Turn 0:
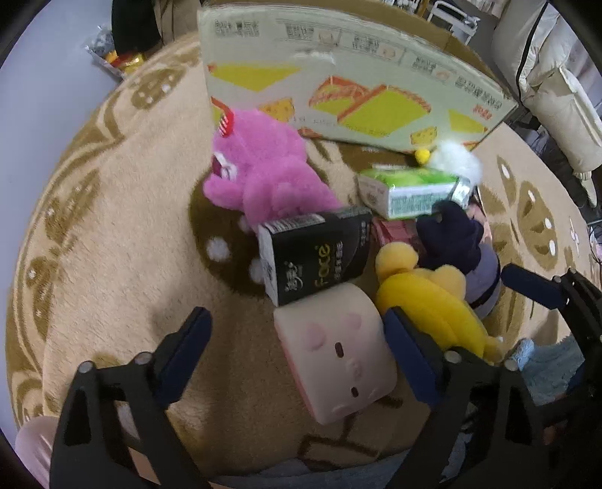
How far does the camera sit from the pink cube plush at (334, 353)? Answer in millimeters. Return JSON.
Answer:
{"estimate_mm": 99}
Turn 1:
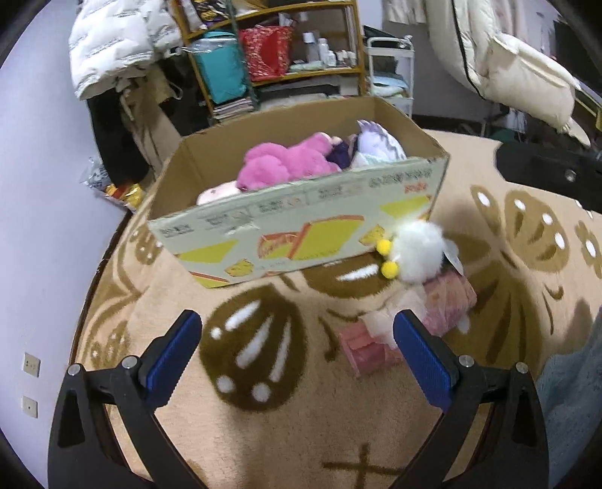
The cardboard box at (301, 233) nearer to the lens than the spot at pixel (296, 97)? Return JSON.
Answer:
{"estimate": true}
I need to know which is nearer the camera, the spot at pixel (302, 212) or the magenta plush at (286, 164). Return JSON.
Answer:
{"estimate": "spot at pixel (302, 212)"}
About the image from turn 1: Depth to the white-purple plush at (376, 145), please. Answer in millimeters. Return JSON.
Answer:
{"estimate_mm": 205}
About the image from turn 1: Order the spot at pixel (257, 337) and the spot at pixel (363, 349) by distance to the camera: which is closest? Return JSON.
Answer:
{"estimate": "spot at pixel (363, 349)"}
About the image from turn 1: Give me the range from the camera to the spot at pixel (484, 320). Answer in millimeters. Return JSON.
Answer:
{"estimate_mm": 170}
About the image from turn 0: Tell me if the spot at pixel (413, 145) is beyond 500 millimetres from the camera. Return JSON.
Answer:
{"estimate": false}
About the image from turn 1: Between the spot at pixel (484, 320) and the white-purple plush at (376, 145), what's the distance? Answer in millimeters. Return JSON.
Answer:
{"estimate_mm": 211}
